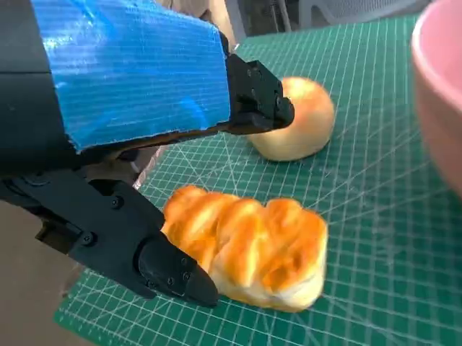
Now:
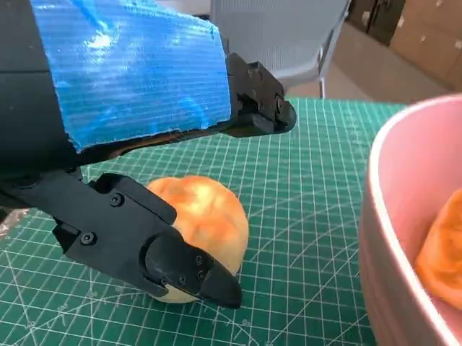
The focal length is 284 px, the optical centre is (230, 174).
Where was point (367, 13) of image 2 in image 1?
out of view
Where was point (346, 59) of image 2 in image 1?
out of view
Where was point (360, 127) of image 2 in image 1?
hidden
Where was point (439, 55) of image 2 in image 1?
out of view
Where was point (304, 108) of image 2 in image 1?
[390, 26]
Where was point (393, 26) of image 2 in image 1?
out of view
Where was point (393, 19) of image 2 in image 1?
out of view
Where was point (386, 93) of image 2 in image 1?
out of view
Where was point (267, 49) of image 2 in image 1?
out of view
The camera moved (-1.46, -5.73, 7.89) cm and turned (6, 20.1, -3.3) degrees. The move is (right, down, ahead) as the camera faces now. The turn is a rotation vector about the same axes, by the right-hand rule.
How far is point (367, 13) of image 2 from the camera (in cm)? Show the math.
Same point in image 1: out of view, so can't triangulate
Estimated depth ≈ 258.2 cm
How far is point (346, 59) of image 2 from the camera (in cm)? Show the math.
Same point in image 1: out of view, so can't triangulate
Estimated depth ≈ 226.6 cm
